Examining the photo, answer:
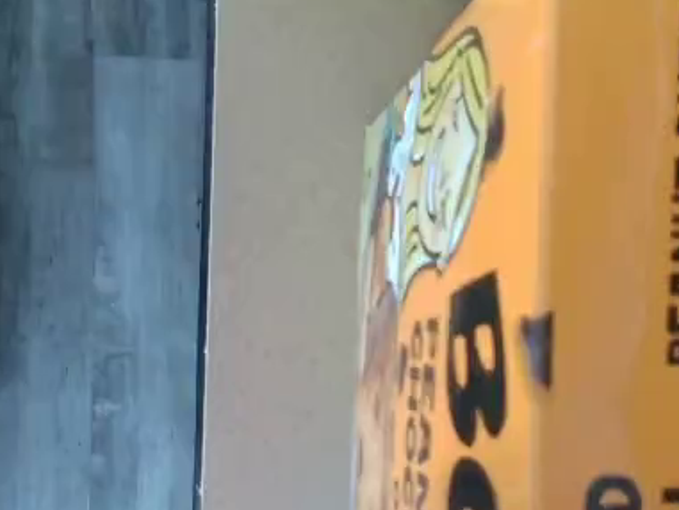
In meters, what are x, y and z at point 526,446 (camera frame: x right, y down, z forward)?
(0.020, 0.021, 0.114)

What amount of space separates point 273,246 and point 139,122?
2.418 ft

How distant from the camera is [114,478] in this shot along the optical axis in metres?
0.94

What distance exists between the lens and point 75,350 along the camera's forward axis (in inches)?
37.24

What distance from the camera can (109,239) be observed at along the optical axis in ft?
3.14

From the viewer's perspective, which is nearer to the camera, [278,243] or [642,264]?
[642,264]

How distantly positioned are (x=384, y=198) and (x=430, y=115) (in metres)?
0.04

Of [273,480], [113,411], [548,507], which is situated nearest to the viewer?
[548,507]

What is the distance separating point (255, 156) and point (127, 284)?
0.72m

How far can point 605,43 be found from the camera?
0.12 metres

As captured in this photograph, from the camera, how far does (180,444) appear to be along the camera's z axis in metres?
0.95

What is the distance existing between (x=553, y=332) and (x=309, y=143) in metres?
0.15

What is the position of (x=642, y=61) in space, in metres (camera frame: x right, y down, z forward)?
(0.033, -0.021, 0.116)

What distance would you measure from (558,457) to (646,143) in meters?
0.04

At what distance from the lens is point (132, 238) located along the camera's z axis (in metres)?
0.96

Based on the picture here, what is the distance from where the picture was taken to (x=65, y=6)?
0.97m

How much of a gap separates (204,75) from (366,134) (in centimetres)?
74.0

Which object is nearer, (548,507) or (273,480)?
(548,507)

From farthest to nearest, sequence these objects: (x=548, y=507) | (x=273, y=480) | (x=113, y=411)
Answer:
(x=113, y=411)
(x=273, y=480)
(x=548, y=507)

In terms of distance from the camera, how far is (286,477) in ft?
0.83

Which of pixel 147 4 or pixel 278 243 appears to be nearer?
pixel 278 243

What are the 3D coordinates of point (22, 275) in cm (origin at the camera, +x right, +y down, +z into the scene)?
(-27.6, 1.8, 94.5)

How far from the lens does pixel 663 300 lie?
11.5 cm
